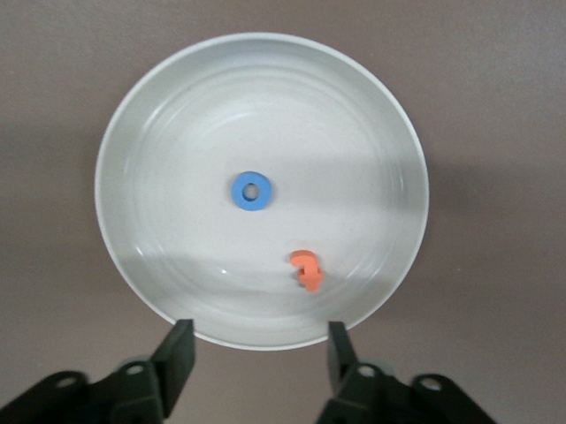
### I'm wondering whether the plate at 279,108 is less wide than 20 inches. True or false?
true

